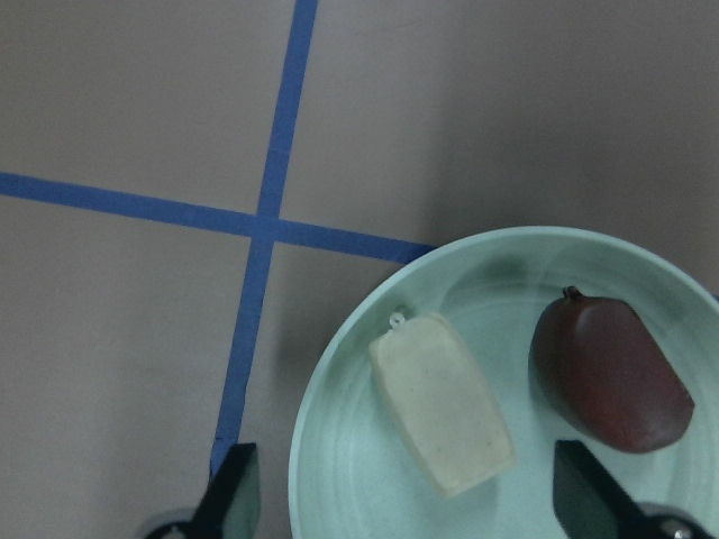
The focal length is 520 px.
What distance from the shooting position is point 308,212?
225 mm

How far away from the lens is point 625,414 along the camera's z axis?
0.192 m

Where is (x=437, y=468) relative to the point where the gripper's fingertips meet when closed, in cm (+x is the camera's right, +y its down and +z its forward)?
(1.4, 1.3, 2.4)

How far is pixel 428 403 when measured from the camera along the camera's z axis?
0.616 feet

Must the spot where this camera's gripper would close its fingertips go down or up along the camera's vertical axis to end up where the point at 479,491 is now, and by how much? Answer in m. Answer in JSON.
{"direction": "down", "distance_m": 0.037}

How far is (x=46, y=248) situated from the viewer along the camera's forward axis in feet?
0.719

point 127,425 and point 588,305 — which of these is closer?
point 588,305

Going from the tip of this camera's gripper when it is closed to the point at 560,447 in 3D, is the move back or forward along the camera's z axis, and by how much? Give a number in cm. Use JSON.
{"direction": "back", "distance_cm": 1.9}

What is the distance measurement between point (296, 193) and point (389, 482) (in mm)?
129

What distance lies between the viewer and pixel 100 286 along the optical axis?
8.64 inches

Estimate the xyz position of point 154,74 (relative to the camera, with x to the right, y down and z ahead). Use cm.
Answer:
(-9.1, -8.4, 22.4)

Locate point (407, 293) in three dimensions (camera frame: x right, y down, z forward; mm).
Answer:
(17, 10, 206)

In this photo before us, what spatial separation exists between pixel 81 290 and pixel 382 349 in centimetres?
13.1

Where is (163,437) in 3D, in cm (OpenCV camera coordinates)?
(-8.4, 7.1, 21.8)

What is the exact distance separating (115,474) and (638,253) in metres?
0.236

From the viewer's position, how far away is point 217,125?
225 mm

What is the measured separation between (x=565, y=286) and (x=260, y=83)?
6.22 inches

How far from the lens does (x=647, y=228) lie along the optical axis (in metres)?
0.232

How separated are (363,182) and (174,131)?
0.084 meters

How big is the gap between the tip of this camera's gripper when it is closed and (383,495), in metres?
0.067

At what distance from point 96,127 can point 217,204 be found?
0.061 metres

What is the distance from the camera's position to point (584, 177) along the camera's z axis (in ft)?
0.759

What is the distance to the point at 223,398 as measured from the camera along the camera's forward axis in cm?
22.0

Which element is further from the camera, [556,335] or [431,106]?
[431,106]
